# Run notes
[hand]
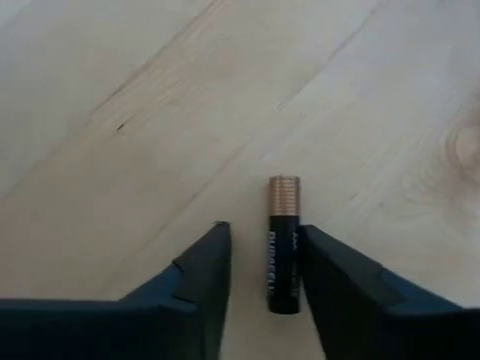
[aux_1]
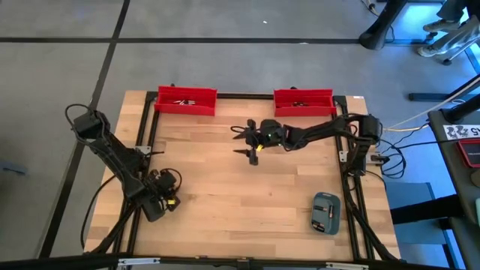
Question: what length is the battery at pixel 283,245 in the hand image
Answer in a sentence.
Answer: It's about 3.9 centimeters long.

